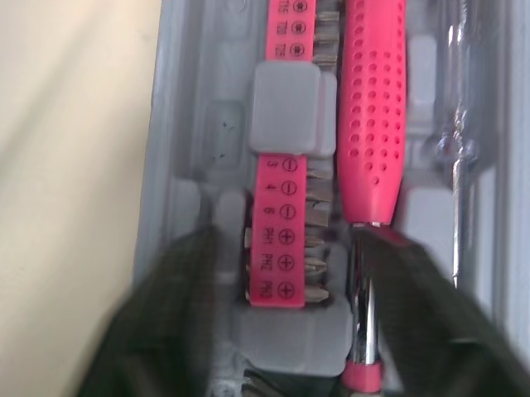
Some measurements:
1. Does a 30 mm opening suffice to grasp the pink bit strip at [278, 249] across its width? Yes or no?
yes
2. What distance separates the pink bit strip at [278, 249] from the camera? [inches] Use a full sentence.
The camera is separated from the pink bit strip at [278, 249] by 3.9 in.
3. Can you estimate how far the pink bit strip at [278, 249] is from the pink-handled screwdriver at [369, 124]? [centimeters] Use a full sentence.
The pink-handled screwdriver at [369, 124] and the pink bit strip at [278, 249] sit about 4.8 cm from each other.
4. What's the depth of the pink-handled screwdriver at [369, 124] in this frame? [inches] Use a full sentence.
Along the camera's viewing axis, the pink-handled screwdriver at [369, 124] is 4.0 in out.
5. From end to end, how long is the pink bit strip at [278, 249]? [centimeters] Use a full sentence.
Measured along its longest side, the pink bit strip at [278, 249] is about 4.6 cm.
